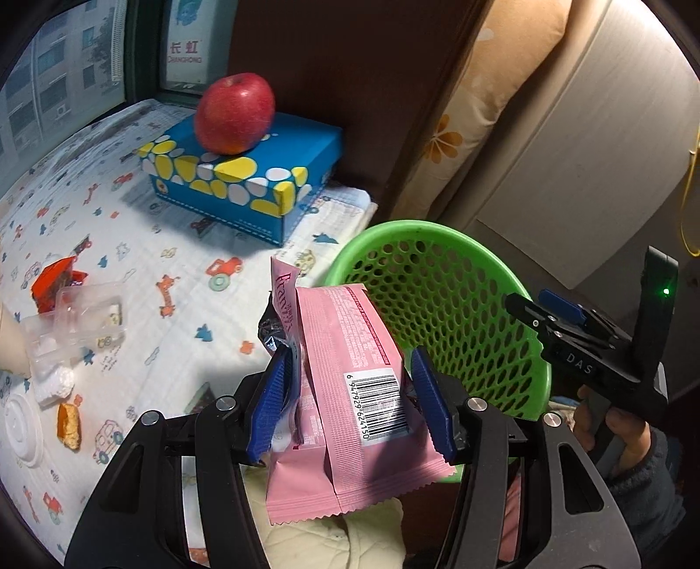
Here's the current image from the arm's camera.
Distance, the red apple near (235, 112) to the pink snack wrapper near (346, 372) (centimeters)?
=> Roughly 23.4 centimeters.
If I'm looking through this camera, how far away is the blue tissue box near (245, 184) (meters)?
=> Roughly 0.222 meters from the viewpoint.
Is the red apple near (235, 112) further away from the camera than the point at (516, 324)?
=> no
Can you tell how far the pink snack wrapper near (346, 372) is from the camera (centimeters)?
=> The depth is 11.0 centimeters.
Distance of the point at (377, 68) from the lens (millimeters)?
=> The point at (377, 68) sits about 238 millimeters away.
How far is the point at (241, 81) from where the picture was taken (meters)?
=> It's 0.192 meters away.
